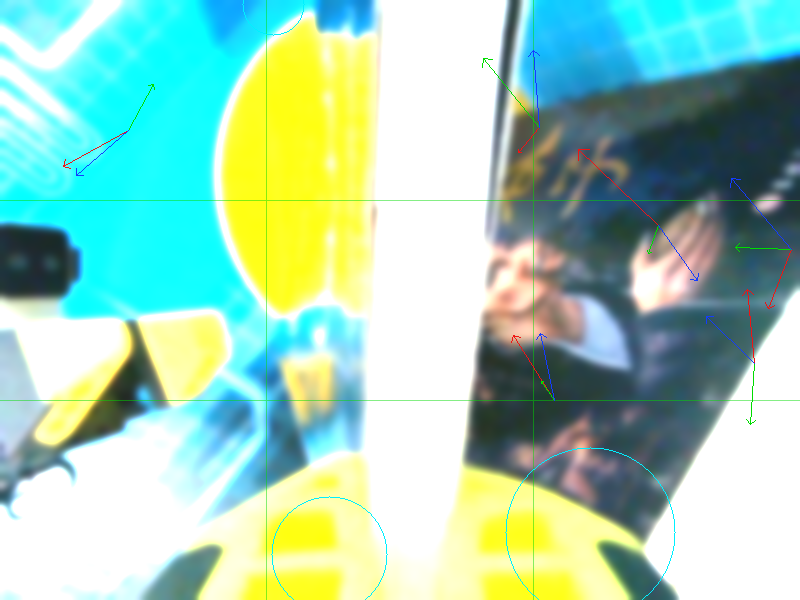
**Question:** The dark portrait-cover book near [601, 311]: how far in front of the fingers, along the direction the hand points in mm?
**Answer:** 47mm.

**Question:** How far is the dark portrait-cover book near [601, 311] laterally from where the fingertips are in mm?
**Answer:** Right 51mm.

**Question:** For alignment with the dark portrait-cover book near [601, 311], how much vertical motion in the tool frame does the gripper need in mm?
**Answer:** Up 14mm.

